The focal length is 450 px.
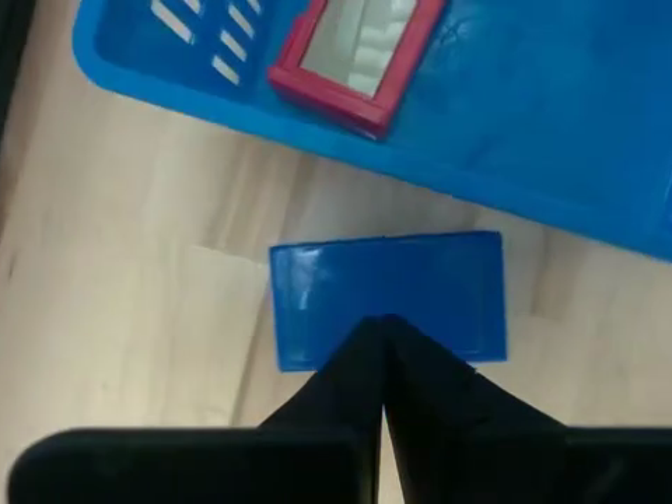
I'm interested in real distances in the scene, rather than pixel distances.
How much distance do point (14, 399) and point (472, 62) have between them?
0.545 feet

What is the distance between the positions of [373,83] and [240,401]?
0.097m

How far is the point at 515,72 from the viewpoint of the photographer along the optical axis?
12.4 centimetres

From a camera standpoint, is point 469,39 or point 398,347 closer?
point 398,347

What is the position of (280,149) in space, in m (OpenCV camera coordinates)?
(-0.016, -0.030, 0.132)

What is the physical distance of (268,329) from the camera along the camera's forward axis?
13.2 centimetres

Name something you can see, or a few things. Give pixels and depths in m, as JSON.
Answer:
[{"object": "small blue block", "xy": [391, 297], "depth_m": 0.116}]

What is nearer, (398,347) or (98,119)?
(398,347)

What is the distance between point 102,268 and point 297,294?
0.063m

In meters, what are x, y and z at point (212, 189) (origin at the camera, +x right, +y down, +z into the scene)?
(-0.036, -0.018, 0.134)

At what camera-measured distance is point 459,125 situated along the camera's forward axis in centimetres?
12.5

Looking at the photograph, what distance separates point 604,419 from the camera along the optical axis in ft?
0.412

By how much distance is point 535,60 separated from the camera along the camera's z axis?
0.123 meters

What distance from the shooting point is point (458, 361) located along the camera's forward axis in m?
0.078

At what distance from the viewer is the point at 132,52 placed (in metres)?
0.086

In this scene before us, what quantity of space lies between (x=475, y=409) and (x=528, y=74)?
10.0 centimetres

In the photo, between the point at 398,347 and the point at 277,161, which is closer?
the point at 398,347

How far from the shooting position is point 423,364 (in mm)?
77
